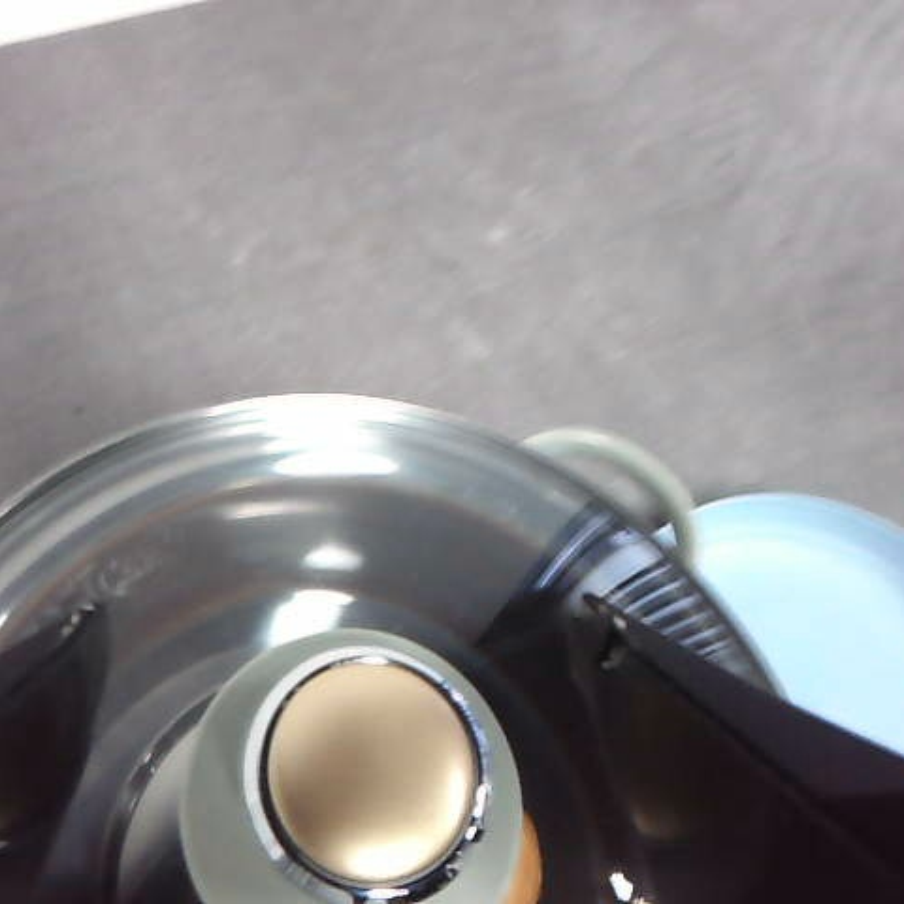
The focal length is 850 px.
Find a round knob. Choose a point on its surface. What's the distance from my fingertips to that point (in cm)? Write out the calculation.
Where the fingertips would meet: pixel (340, 625), depth ≈ 13.3 cm
Round knob: pixel (371, 767), depth ≈ 15.9 cm
Ahead = object depth - fingertip depth = 15.9 - 13.3 = 2.6 cm
Right of the fingertips ≈ 0.6 cm
Down from the fingertips ≈ 3.2 cm
Distance = √(ahead² + right² + down²) = √(2.6² + 0.6² + 3.2²) = 4.2 cm
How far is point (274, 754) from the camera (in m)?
0.159
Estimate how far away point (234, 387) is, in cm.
43.2
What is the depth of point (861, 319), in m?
0.507
